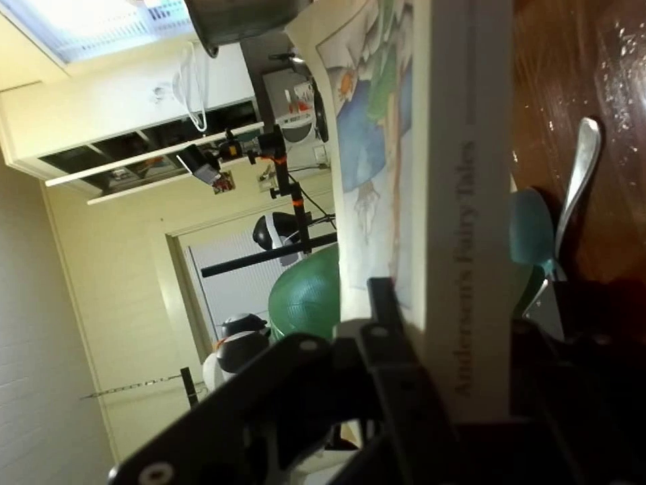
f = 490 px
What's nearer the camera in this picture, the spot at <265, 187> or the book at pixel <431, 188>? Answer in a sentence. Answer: Of the two, the spot at <265, 187> and the book at pixel <431, 188>, the one nearest the camera is the book at pixel <431, 188>.
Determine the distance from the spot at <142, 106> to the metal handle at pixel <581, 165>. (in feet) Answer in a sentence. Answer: The real-world distance between the spot at <142, 106> and the metal handle at pixel <581, 165> is approximately 7.5 ft.
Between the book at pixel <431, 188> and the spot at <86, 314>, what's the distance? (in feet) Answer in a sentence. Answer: Measured point to point, the book at pixel <431, 188> and the spot at <86, 314> are 10.7 ft apart.
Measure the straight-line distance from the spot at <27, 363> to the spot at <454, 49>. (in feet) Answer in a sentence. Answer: The estimated distance from the spot at <454, 49> to the spot at <27, 363> is 9.4 ft.
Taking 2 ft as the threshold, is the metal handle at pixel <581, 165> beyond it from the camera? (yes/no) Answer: no
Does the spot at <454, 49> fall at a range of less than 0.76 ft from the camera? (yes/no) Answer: yes
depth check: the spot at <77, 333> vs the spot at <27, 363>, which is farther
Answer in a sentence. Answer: Comparing the spot at <77, 333> with the spot at <27, 363>, the object at greater depth is the spot at <77, 333>.
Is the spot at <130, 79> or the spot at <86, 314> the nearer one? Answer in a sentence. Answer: Of the spot at <130, 79> and the spot at <86, 314>, the one in front from the camera's view is the spot at <130, 79>.
